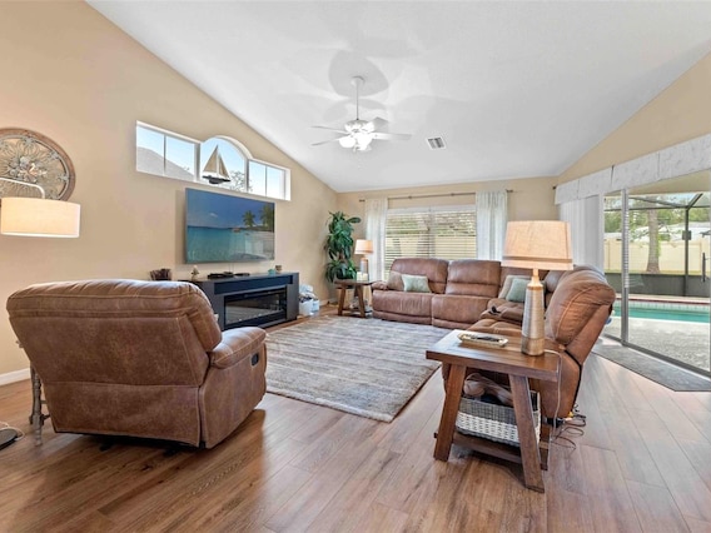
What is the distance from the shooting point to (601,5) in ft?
8.80

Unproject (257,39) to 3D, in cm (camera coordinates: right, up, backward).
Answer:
(-101, 234, -354)

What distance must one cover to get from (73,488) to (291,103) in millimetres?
4385

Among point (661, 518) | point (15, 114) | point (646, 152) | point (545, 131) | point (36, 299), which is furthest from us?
point (545, 131)

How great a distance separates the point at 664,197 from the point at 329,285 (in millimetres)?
5495

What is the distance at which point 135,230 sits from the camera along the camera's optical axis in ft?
12.9

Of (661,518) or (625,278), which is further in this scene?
(625,278)

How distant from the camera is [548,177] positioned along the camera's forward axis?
19.5ft

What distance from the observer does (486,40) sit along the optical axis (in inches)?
125

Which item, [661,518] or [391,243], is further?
[391,243]

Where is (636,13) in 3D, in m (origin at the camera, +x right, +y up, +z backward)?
(2.24, 2.02, -2.72)

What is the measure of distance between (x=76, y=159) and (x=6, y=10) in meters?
1.22

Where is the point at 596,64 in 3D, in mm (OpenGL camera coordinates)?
(2339, 1961, -3311)

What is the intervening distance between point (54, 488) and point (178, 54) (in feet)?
14.1

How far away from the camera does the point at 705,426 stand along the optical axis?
2197mm

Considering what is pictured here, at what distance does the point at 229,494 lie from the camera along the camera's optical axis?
5.23 feet

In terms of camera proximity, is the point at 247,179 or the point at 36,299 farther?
the point at 247,179

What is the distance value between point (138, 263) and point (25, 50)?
2.12 m

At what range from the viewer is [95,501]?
1547 millimetres

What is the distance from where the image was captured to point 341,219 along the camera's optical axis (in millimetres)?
6975

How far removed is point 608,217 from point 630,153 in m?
0.80

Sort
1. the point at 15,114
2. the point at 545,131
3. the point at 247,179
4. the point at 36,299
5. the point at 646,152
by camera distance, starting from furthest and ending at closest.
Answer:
1. the point at 247,179
2. the point at 545,131
3. the point at 646,152
4. the point at 15,114
5. the point at 36,299

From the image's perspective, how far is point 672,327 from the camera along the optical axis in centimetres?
391
